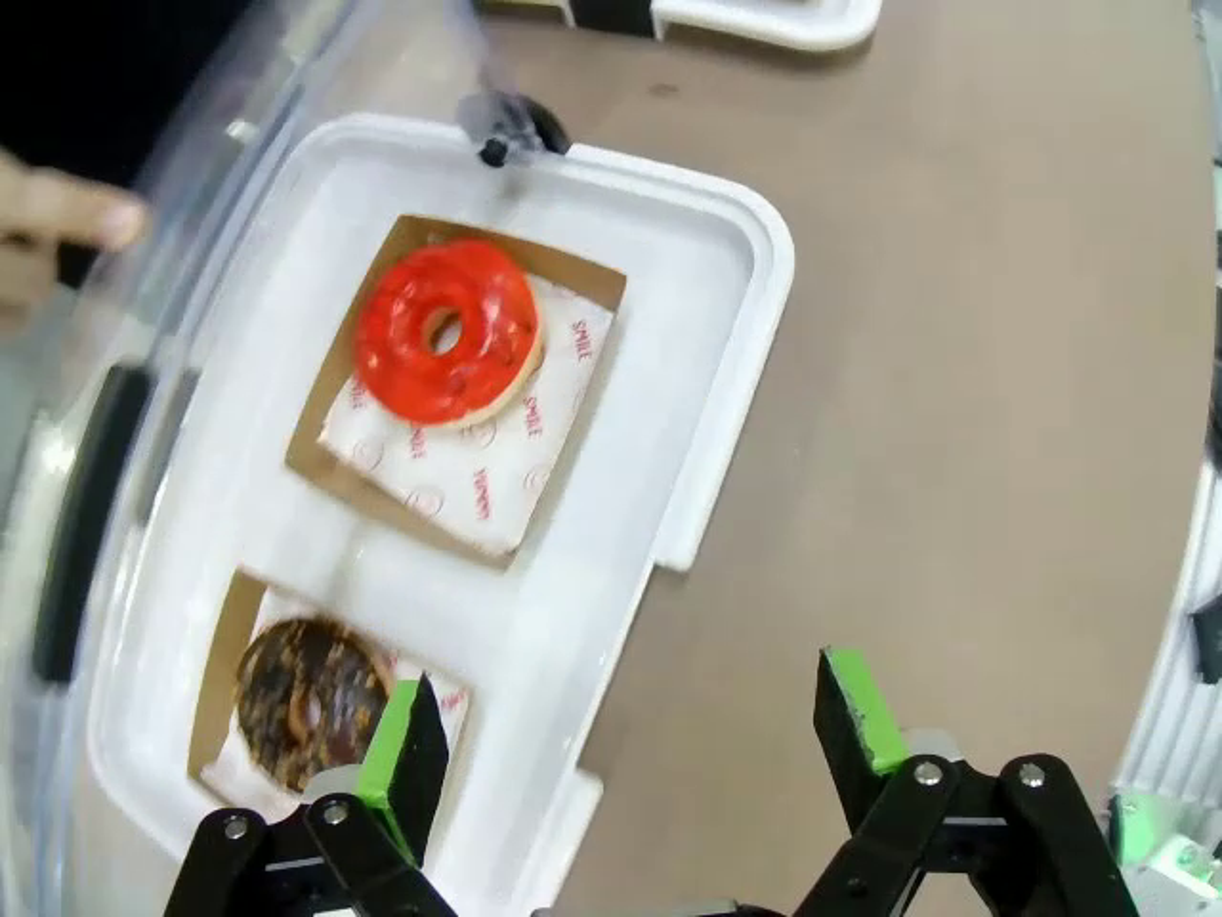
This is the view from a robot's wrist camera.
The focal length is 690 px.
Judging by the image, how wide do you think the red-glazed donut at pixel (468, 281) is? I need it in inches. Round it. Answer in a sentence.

The real-world width of the red-glazed donut at pixel (468, 281) is close to 4 inches.

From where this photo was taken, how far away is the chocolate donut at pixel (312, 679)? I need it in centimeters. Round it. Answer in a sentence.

The chocolate donut at pixel (312, 679) has a depth from the camera of 30 centimeters.

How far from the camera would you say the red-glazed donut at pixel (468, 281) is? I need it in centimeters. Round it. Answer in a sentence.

The red-glazed donut at pixel (468, 281) sits 31 centimeters from the camera.

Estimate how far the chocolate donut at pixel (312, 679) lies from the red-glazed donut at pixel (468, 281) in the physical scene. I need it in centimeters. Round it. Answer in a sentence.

Measured point to point, the red-glazed donut at pixel (468, 281) and the chocolate donut at pixel (312, 679) are 20 centimeters apart.

